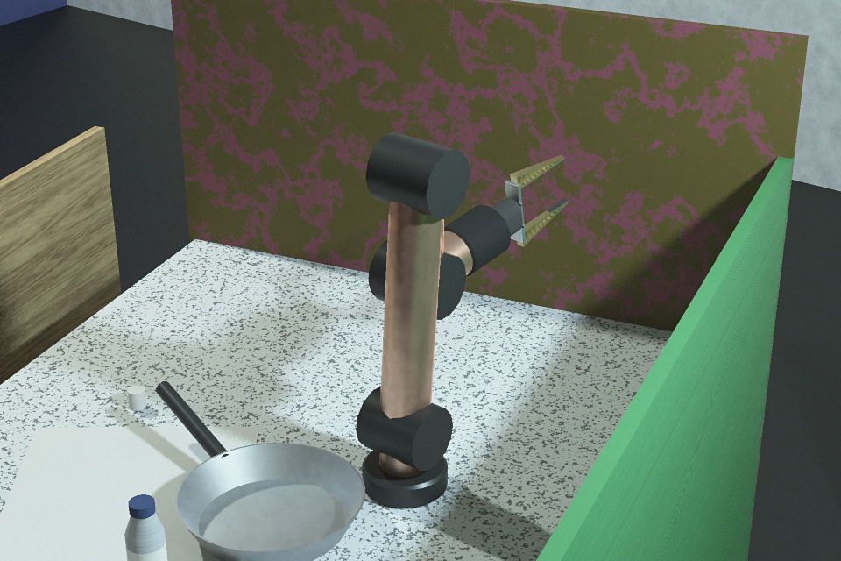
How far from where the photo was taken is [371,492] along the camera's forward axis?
77.52 inches

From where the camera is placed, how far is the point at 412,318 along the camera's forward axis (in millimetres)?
1873

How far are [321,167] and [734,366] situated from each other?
2.688 feet

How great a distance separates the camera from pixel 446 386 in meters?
2.238

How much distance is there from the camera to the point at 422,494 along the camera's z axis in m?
1.954

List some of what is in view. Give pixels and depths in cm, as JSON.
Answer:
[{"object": "bottle", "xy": [144, 531], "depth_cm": 173.2}, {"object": "cap", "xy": [137, 397], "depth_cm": 216.9}]

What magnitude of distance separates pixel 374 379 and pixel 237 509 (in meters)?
0.377

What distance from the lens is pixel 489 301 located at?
8.131 ft

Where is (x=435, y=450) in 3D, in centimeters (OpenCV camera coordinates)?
(2.0, 22.0, 195.6)

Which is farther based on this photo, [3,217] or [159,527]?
[3,217]

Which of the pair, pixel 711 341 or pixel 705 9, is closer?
pixel 711 341

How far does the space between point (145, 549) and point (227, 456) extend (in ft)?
0.913

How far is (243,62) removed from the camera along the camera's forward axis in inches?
98.44

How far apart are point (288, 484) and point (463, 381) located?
0.363 metres

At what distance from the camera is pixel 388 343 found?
190.0 cm

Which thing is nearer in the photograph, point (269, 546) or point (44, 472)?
point (269, 546)

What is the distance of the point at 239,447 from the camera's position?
6.591 feet

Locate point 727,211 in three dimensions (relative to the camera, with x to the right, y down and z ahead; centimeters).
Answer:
(45.9, -10.3, 226.3)
